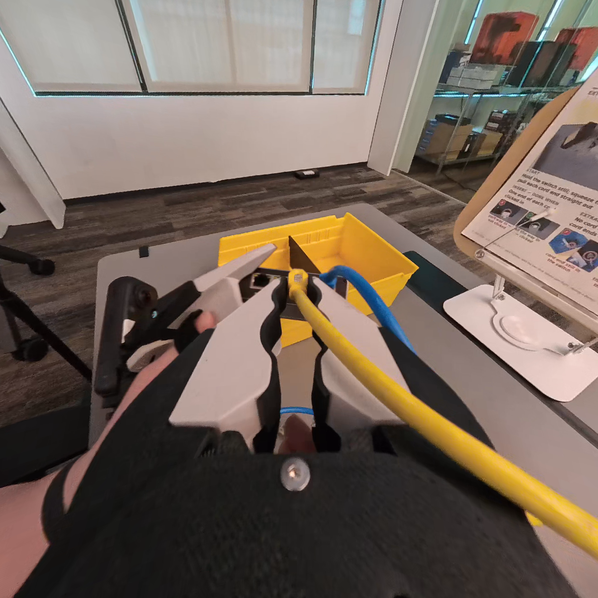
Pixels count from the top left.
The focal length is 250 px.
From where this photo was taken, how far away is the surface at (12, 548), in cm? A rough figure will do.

~17 cm

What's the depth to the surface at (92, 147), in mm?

~2032 mm

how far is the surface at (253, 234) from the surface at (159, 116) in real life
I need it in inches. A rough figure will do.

~95 in

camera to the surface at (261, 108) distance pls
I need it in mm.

~2426 mm

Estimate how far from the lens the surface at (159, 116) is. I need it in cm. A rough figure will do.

~212 cm

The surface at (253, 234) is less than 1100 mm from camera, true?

Yep

